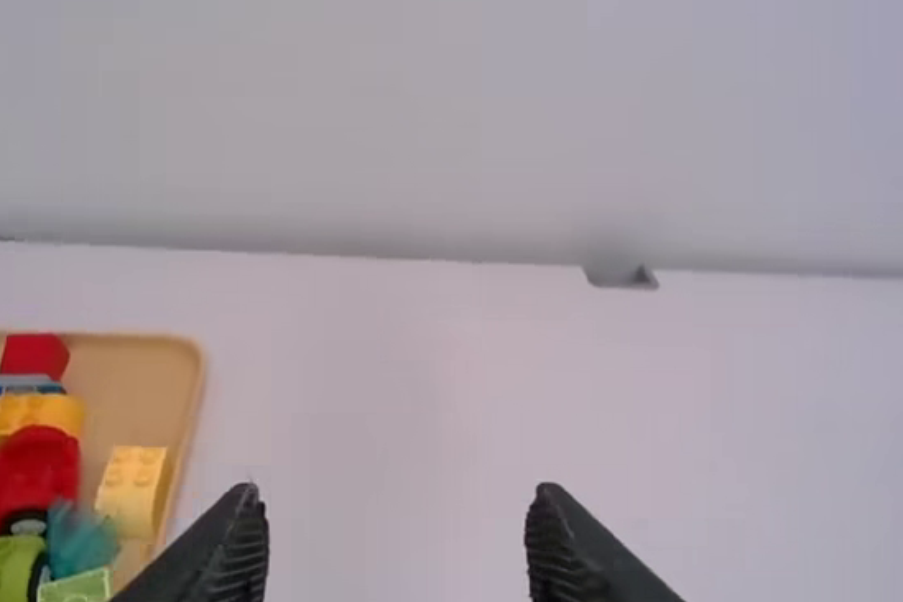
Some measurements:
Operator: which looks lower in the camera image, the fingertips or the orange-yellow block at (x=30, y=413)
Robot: The fingertips
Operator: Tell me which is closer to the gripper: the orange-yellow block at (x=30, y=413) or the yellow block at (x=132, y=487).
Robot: The yellow block
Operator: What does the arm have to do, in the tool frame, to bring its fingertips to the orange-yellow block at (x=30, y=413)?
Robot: Left 0.221 m, down 0.169 m and forward 0.247 m
